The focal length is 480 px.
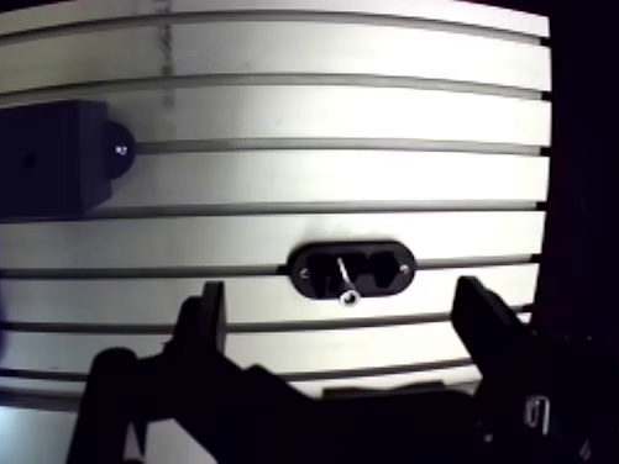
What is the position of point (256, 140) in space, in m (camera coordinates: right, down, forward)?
(-0.040, -0.071, 0.358)

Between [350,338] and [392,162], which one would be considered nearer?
[392,162]

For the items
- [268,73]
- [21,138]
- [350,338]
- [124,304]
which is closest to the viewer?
[21,138]

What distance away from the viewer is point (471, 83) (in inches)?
14.52

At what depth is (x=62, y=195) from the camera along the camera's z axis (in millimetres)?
273

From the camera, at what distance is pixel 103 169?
0.316 metres

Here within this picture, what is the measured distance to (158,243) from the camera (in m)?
0.359

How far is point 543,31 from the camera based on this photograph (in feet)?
1.193

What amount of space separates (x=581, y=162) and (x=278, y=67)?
134.7 centimetres

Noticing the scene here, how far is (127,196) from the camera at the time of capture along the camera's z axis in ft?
1.138

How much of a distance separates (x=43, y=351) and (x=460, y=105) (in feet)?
1.372

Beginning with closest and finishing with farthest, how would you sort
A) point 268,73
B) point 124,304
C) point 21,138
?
point 21,138 → point 268,73 → point 124,304

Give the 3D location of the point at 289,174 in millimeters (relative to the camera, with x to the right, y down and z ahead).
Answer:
(-15, -44, 362)

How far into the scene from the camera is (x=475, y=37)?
357mm

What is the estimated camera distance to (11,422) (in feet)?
1.196

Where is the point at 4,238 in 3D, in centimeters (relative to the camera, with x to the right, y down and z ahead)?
(-25.5, 0.5, 33.9)

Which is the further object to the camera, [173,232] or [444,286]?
[444,286]

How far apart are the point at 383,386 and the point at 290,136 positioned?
24.0cm

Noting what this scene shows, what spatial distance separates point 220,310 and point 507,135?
32.3cm

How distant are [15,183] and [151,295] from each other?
147 mm

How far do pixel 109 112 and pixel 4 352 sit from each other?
0.243 metres

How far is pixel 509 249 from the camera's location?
0.405 metres

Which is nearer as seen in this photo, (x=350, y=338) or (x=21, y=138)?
(x=21, y=138)
